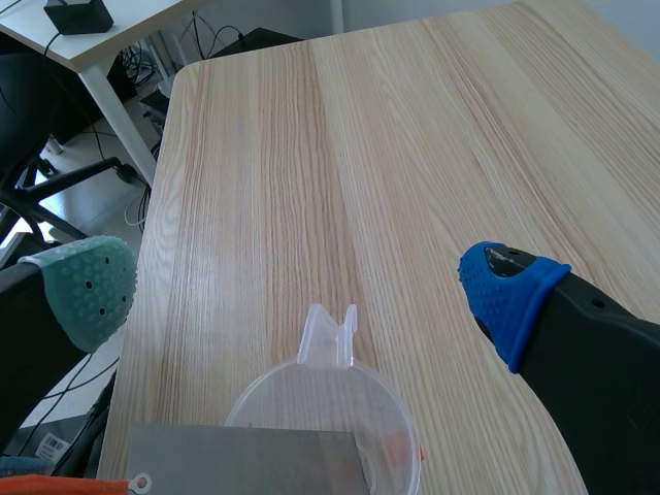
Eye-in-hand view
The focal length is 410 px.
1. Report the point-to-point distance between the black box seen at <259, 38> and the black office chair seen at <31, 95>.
approx. 65.4 cm
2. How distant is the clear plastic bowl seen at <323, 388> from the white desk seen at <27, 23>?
approx. 91.5 cm
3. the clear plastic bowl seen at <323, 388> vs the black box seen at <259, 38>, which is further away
the black box
